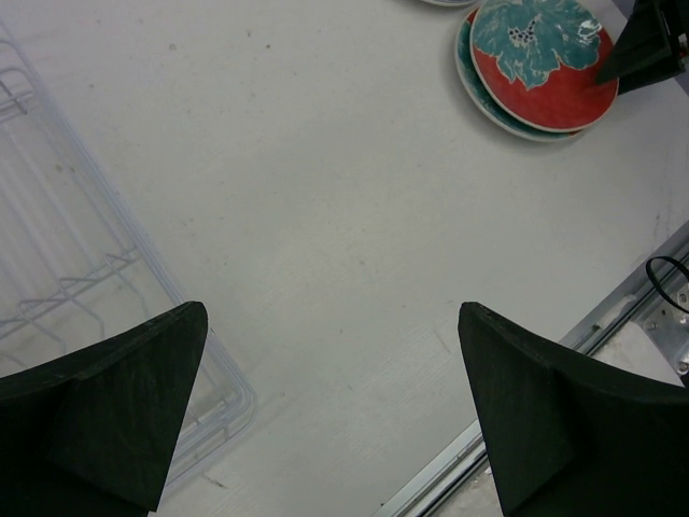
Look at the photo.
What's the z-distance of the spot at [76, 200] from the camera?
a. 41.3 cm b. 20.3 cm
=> a
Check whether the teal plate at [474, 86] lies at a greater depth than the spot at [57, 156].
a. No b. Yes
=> b
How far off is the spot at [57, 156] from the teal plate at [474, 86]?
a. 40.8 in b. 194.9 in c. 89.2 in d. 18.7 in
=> d
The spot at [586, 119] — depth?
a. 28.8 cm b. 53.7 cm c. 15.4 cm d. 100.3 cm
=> b
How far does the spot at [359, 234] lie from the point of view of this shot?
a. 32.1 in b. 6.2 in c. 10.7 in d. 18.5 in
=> d
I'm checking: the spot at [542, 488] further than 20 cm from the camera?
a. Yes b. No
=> b
